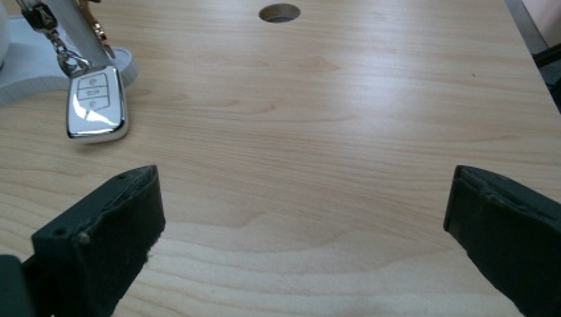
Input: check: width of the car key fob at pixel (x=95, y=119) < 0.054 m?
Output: Yes.
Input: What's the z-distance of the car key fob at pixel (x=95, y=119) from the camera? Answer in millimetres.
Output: ~213 mm.
